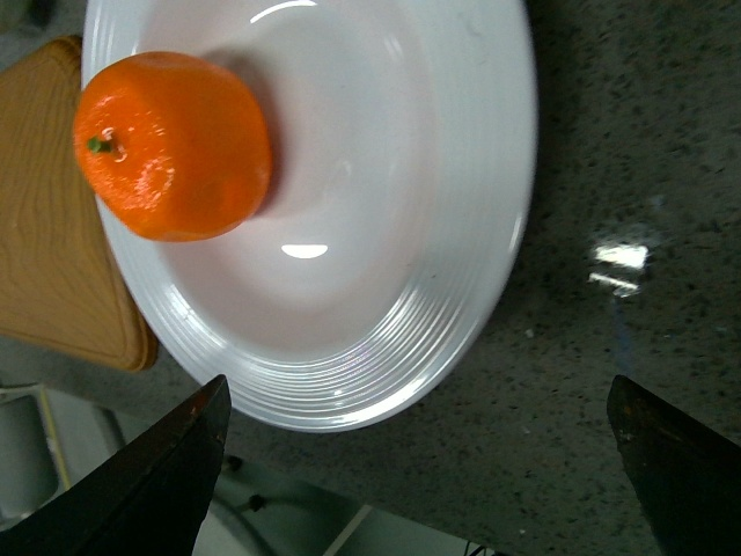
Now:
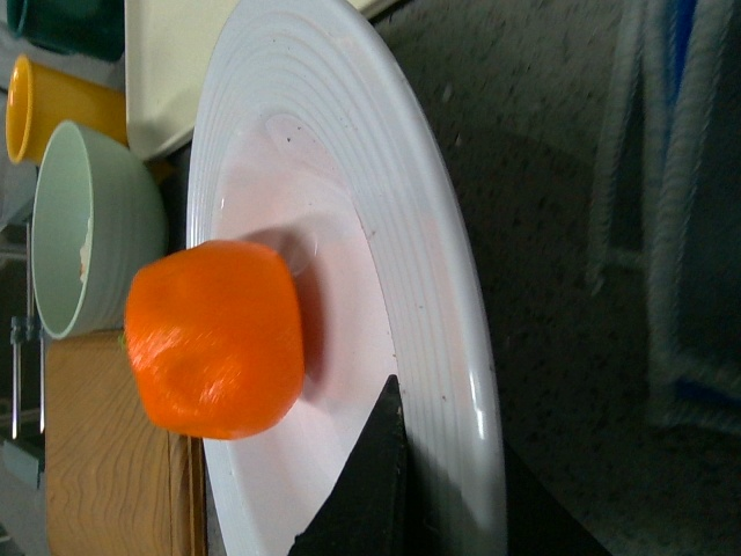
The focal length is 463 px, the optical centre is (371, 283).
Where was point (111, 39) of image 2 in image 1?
out of view
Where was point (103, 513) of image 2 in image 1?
[30, 255]
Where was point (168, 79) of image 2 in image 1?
out of view
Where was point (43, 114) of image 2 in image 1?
out of view
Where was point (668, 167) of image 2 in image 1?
out of view
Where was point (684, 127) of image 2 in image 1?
out of view
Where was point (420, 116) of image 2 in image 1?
out of view
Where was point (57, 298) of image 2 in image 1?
out of view
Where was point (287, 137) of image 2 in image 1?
out of view
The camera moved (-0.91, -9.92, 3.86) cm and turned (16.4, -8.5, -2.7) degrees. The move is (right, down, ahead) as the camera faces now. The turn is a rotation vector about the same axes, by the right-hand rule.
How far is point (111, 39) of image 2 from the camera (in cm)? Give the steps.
Same point in image 1: out of view, so can't triangulate
Depth ≈ 37.5 cm
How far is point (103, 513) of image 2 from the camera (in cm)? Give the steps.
Same point in image 1: (30, 255)
Lens distortion: small
Without the rotation = (30, 255) rotated by (-16.4, 8.5, 2.7) degrees = (120, 372)
Parallax in y = 372 - 513 = -141 px
Pixels from centre = 372 - 283 = 89 px
Depth = (focal length * move down - pixels from centre * move ahead) / parallax = (463 * (-9.92) - 89 * 3.86) / (-141) = (-4592.96 - 343.54) / (-141) = -4936.5 / (-141) = 35.0 cm
